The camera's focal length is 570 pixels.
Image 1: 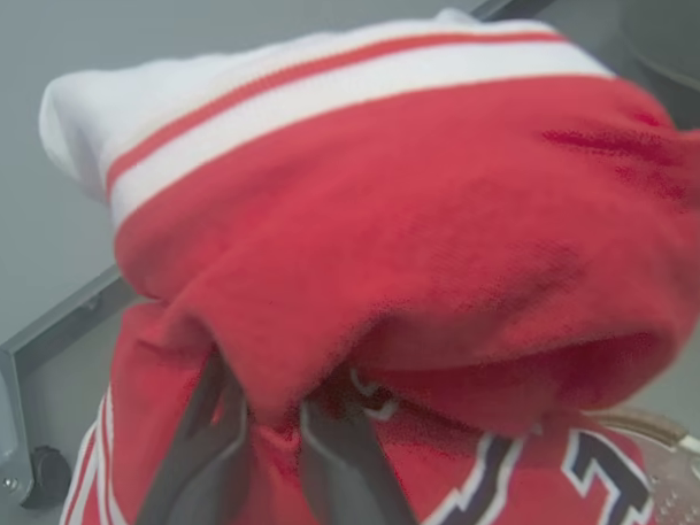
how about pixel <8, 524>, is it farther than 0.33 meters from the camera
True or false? true
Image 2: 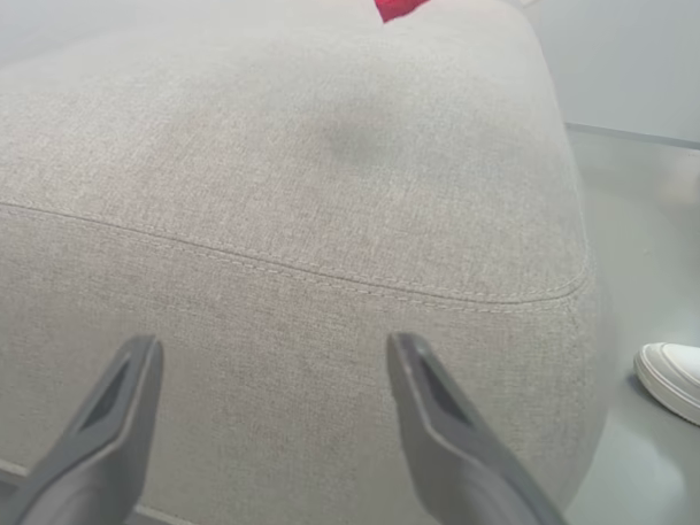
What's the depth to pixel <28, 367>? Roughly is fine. 0.33 meters
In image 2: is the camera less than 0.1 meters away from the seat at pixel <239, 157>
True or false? false
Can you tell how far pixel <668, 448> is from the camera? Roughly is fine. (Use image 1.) 0.30 meters
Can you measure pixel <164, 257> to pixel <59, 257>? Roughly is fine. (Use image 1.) 0.59 meters
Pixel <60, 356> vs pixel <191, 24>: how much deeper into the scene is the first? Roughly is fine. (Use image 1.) 0.17 meters
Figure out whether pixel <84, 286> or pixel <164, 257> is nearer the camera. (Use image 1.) pixel <164, 257>
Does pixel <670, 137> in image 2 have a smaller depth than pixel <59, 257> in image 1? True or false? false
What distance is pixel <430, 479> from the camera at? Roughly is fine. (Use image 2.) 0.08 meters
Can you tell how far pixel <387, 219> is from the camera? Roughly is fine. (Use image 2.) 0.30 meters
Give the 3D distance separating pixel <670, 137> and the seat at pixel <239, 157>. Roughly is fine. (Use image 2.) 1.32 meters
